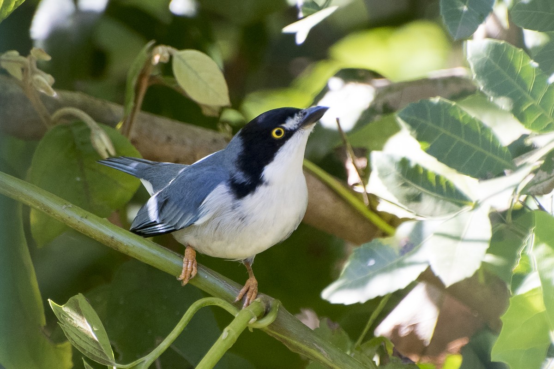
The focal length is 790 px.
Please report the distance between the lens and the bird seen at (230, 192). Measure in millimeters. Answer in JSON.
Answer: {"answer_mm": 363}
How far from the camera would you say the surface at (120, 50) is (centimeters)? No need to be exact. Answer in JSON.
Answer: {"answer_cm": 47}
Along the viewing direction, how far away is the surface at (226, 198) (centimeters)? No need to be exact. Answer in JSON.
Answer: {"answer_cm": 36}
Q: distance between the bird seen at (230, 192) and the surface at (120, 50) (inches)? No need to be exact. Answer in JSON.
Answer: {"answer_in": 6}
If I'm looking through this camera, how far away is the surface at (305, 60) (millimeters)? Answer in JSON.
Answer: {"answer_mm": 507}
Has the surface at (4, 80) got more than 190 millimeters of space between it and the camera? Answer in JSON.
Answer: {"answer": true}
